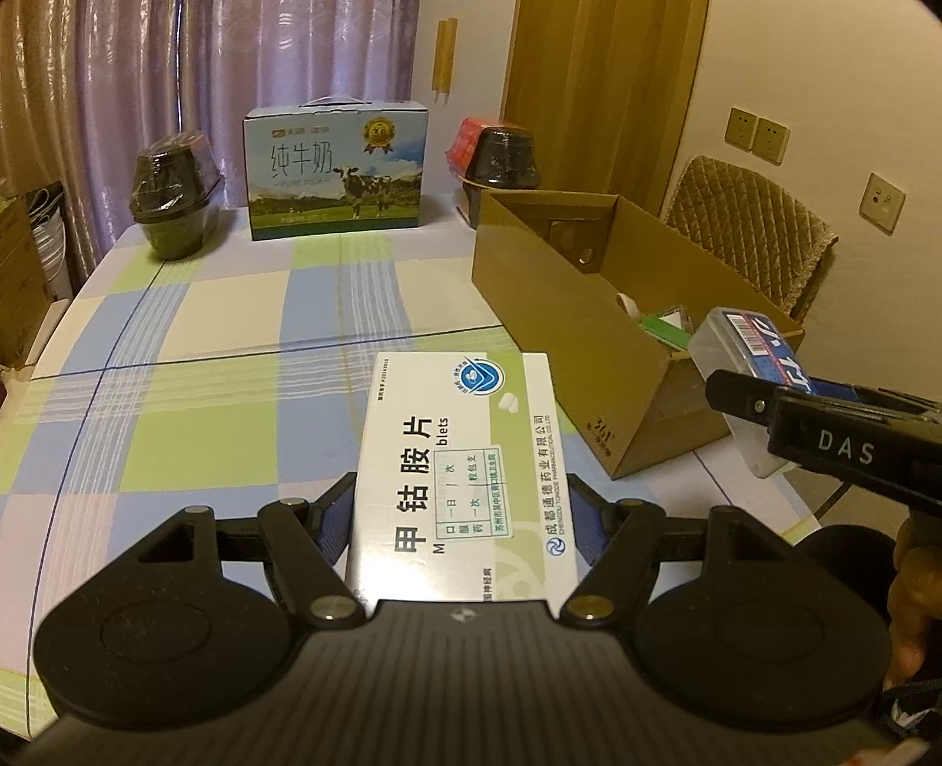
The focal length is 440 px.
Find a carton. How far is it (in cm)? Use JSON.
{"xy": [463, 511], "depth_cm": 12.9}
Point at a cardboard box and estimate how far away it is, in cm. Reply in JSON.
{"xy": [325, 166], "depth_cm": 56.5}
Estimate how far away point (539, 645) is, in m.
0.05
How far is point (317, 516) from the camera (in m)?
0.10
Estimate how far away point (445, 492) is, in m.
0.13
